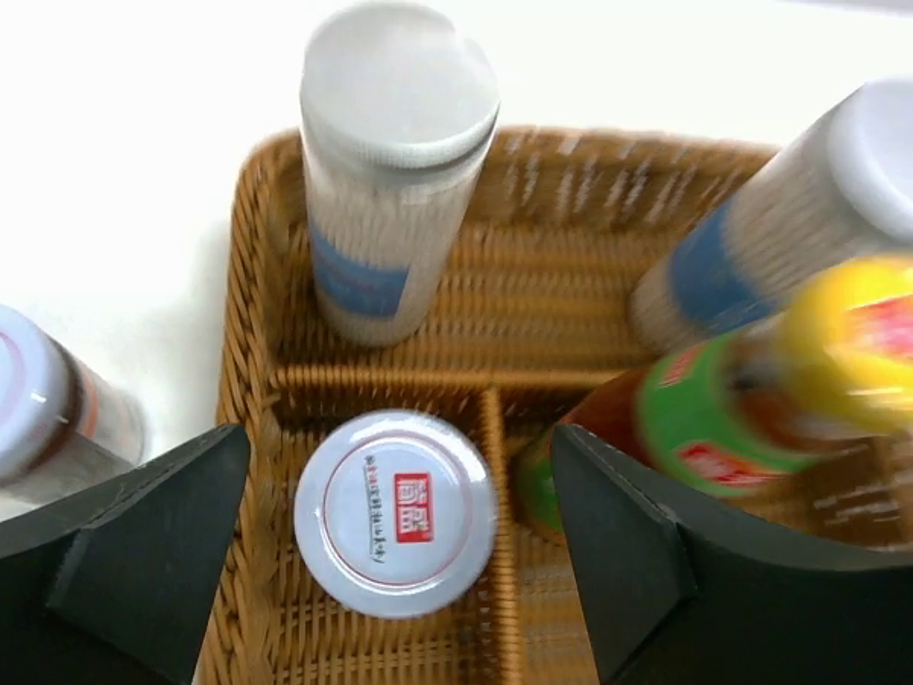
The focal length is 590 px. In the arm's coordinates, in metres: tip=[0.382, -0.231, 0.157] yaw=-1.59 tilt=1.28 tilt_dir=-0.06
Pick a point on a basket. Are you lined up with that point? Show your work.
Basket: pixel (254, 327)
Going straight down, the gripper lands at: (383, 471)
Offset right in the picture: about -0.049 m
Offset up in the picture: about 0.066 m
Picture right, in the arm's axes = (cos(yaw), sin(yaw)) = (cos(-1.59), sin(-1.59)) = (-0.019, -1.000)
Picture up, in the arm's axes = (-sin(yaw), cos(yaw)) = (1.000, -0.019)
Move = offset right * picture right + offset up * picture up = -0.049 * (-0.019, -1.000) + 0.066 * (1.000, -0.019) = (0.067, 0.048) m
Target = tip + move = (0.382, -0.231) + (0.067, 0.048) = (0.449, -0.183) m
Length of the move = sqrt(0.067^2 + 0.048^2) = 0.082 m
Lined up (within 0.02 m)? 0.082 >= 0.02, so no
